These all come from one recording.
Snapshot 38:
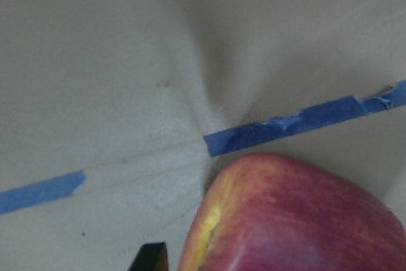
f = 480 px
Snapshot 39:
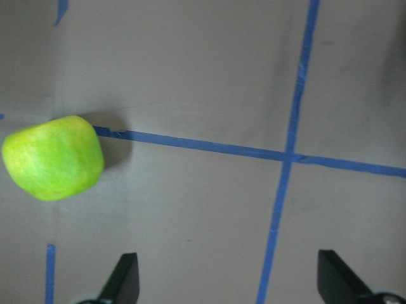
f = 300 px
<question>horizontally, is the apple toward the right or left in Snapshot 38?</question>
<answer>right</answer>
